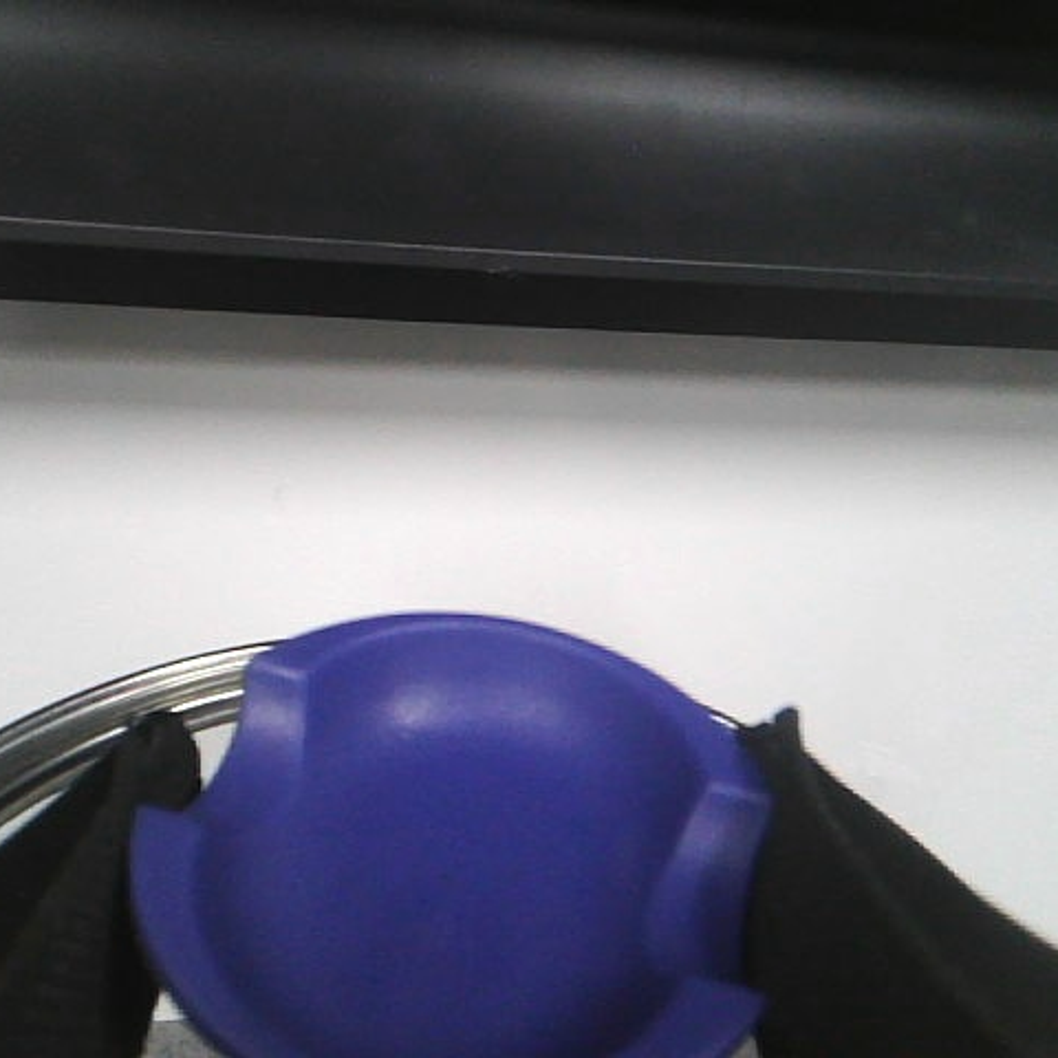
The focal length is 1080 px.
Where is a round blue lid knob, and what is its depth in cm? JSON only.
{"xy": [468, 838], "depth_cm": 11.1}
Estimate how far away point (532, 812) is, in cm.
11.4
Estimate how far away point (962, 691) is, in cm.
47.4
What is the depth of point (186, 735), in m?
0.107
